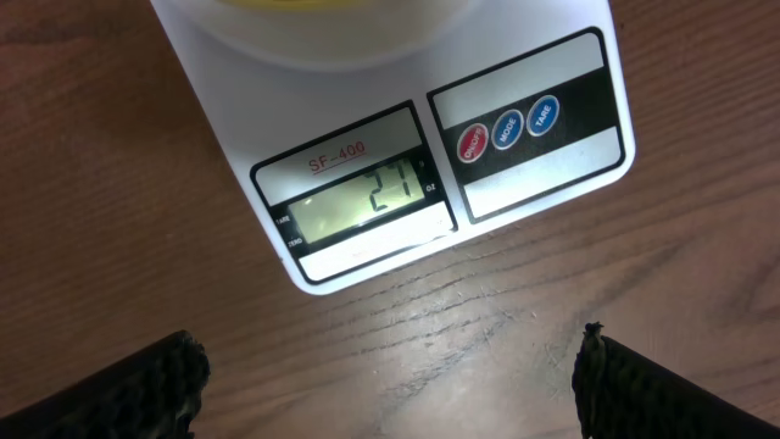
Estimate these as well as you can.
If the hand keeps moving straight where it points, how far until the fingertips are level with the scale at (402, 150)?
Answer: 7.7cm
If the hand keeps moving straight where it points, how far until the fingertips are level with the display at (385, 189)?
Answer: 7.5cm
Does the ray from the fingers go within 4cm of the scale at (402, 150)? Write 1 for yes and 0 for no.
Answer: 1
